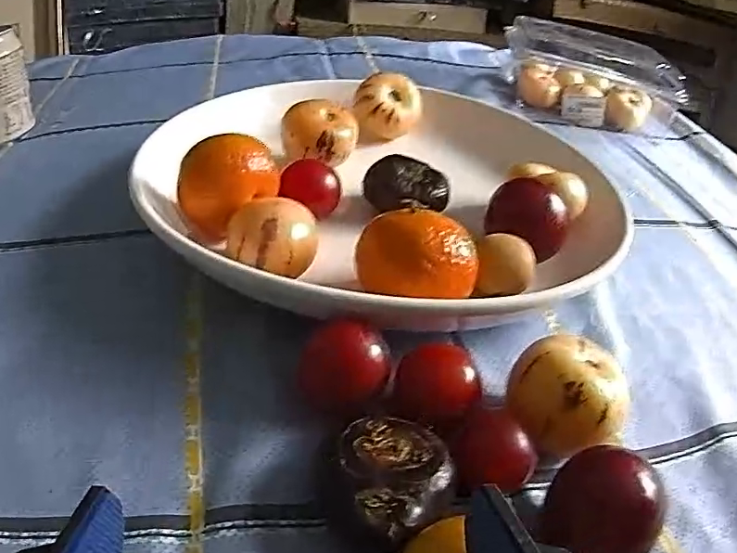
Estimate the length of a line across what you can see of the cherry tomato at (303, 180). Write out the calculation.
Actual span ≈ 3.1 cm
Edges: (284, 168), (338, 201)
Apparent span = sqrt((338 - 284)^2 + (201 - 168)^2) = 63 px
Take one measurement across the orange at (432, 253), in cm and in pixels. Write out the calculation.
Actual span ≈ 4.6 cm
Edges: (355, 253), (476, 253)
Apparent span = 476 - 355 = 121 px
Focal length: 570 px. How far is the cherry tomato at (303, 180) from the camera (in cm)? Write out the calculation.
Distance = focal length * actual span / apparent span = 570 * 3.1 / 63 = 28.0 cm
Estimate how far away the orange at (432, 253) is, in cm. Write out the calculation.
Distance = focal length * actual span / apparent span = 570 * 4.6 / 121 = 21.7 cm
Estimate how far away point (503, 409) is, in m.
0.174
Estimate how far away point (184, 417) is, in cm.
19.9
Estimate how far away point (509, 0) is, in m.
1.169
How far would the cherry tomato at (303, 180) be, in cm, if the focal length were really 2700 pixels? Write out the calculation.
Distance = focal length * actual span / apparent span = 2700 * 3.1 / 63 = 132.9 cm
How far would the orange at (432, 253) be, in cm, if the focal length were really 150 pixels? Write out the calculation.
Distance = focal length * actual span / apparent span = 150 * 4.6 / 121 = 5.7 cm
